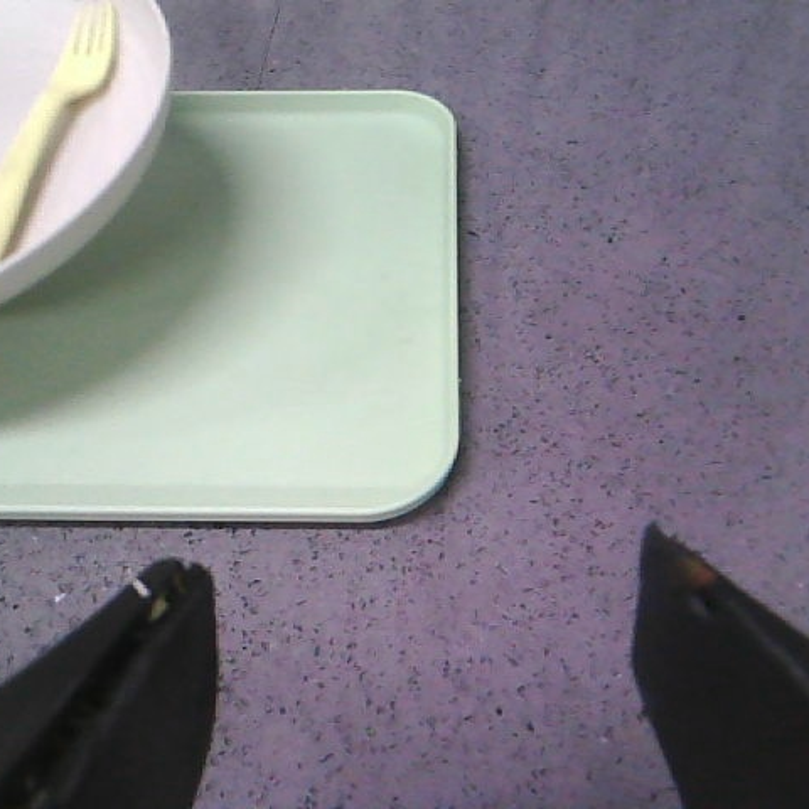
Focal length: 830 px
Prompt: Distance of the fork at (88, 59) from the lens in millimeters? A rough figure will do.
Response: 365

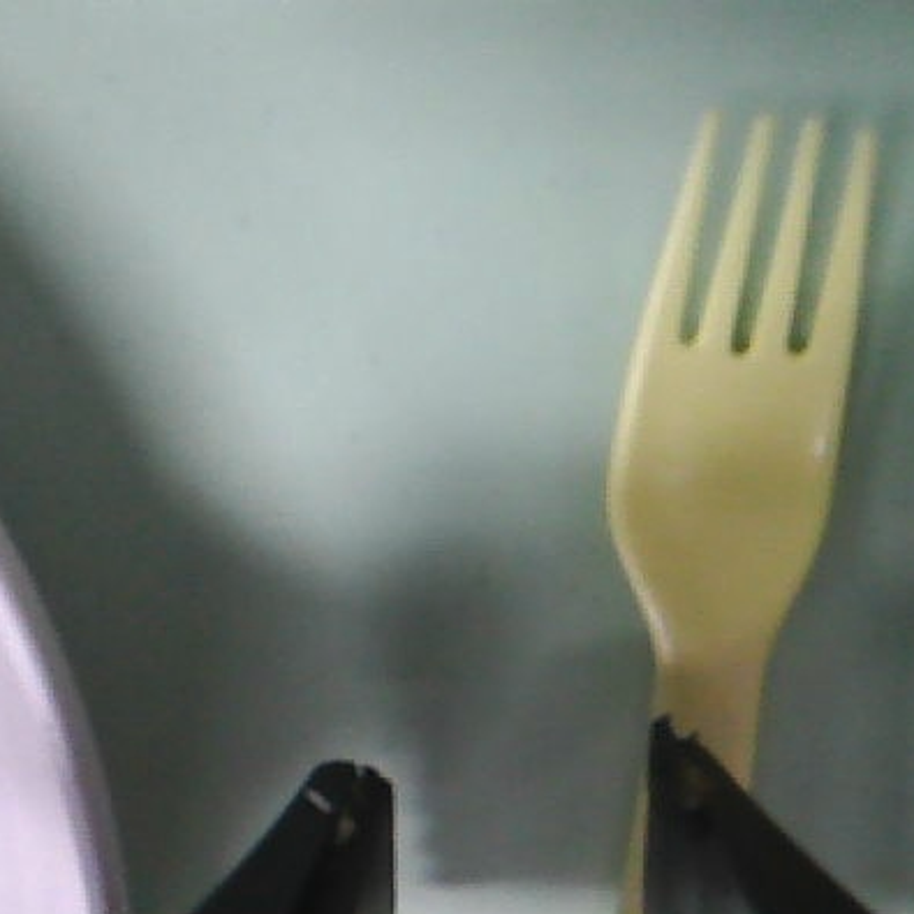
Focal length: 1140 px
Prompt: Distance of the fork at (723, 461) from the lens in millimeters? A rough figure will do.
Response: 127

